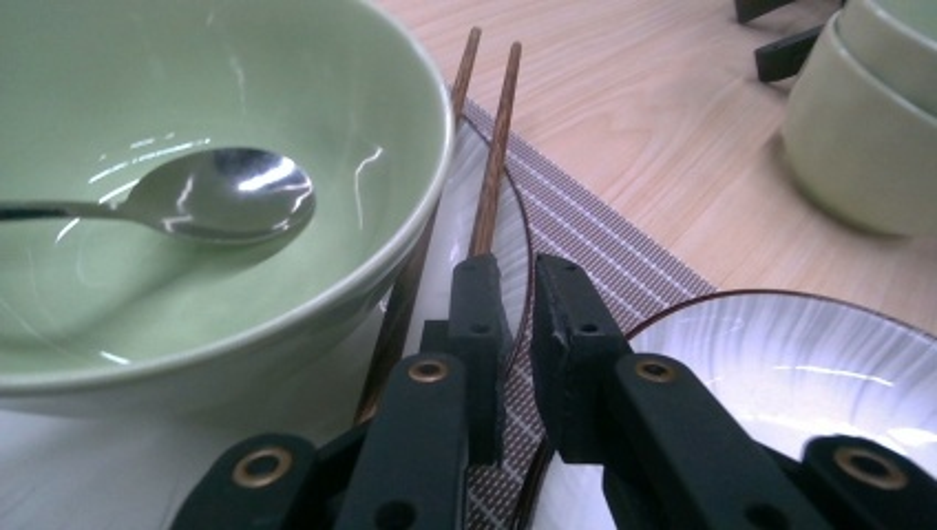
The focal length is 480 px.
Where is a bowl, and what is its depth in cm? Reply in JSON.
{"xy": [856, 133], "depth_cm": 19.8}
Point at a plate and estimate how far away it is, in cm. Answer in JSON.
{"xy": [98, 473], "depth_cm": 11.7}
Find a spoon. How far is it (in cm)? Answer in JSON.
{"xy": [226, 195], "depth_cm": 13.8}
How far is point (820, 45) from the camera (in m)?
0.214
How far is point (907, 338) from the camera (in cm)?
14.1
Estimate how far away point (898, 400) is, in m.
0.144
